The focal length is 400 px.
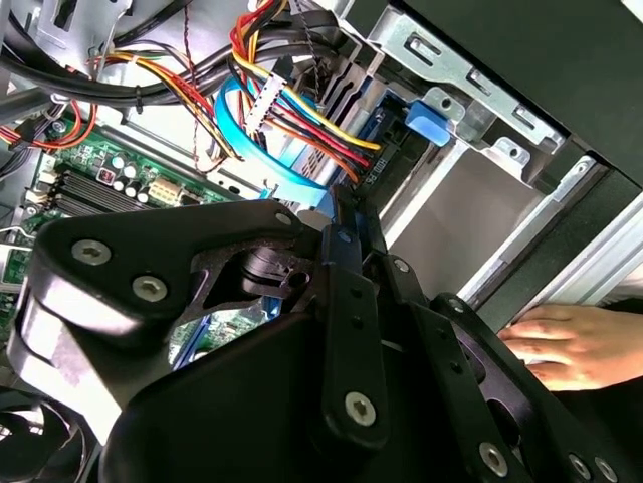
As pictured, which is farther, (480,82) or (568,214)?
(568,214)

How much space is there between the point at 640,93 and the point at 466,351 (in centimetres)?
10.8

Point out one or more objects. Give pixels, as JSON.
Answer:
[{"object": "blue flat cable", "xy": [272, 166]}]

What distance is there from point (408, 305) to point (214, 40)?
23.6 centimetres

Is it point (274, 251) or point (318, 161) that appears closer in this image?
point (274, 251)

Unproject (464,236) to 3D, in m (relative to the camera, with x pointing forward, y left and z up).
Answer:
(0.224, -0.081, 0.002)

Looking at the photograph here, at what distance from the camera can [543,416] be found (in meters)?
0.09

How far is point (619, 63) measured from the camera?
128 millimetres

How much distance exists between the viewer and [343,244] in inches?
4.61

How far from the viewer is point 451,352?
90 mm

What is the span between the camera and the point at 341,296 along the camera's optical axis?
0.299 ft

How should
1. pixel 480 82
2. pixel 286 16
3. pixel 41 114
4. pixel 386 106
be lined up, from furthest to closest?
pixel 41 114 > pixel 286 16 > pixel 386 106 > pixel 480 82

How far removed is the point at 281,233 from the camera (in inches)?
4.24

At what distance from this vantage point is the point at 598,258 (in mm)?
387

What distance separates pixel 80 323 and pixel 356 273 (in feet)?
0.21

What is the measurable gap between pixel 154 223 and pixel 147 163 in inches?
8.94

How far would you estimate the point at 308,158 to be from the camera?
206mm

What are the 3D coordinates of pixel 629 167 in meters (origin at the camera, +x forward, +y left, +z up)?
(0.146, -0.115, 0.027)
